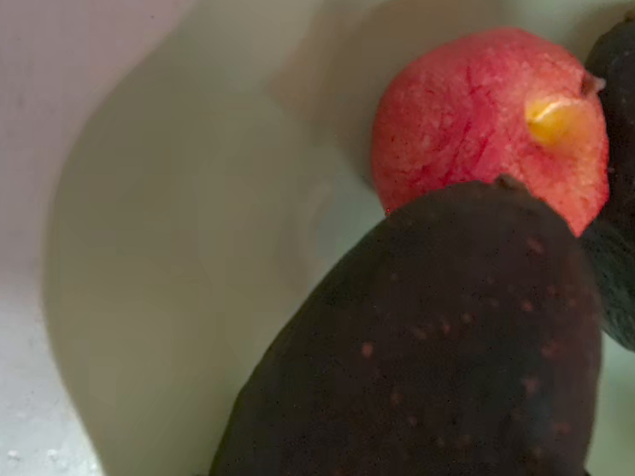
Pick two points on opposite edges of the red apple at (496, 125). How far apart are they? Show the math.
Physical size ≈ 5.5 cm
Opposite edges: (376, 112), (606, 137)
Size in pixels = √((606 − 376)² + (137 − 112)²) = 231 px
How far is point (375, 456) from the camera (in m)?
0.07
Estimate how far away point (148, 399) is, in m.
0.10
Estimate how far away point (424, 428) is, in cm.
7.2
